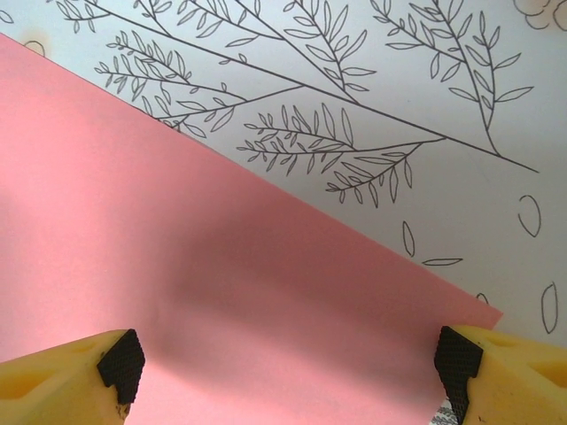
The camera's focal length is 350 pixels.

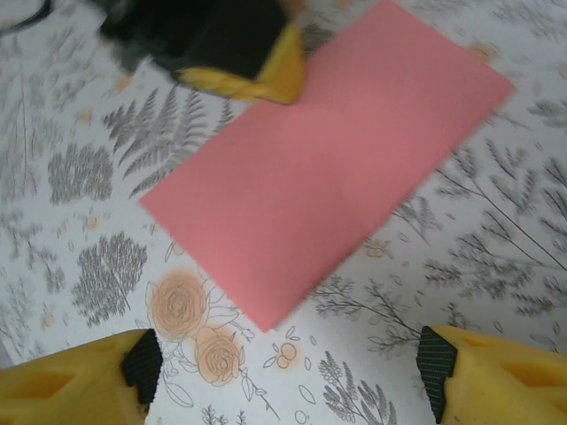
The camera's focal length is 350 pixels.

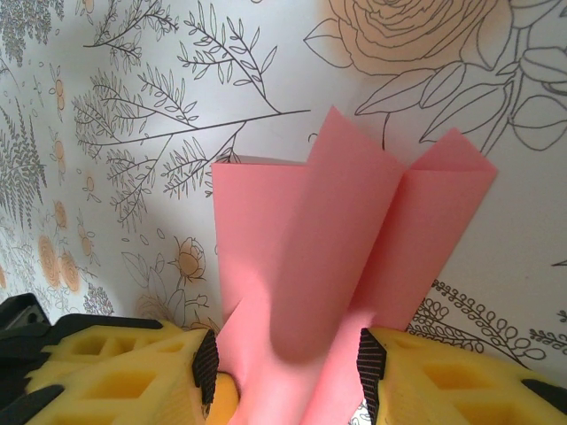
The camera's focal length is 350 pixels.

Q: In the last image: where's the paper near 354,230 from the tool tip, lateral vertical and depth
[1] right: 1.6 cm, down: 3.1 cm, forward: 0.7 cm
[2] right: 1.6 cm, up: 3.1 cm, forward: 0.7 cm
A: [2]
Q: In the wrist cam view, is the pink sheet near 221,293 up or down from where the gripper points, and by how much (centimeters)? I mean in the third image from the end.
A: up: 0.7 cm
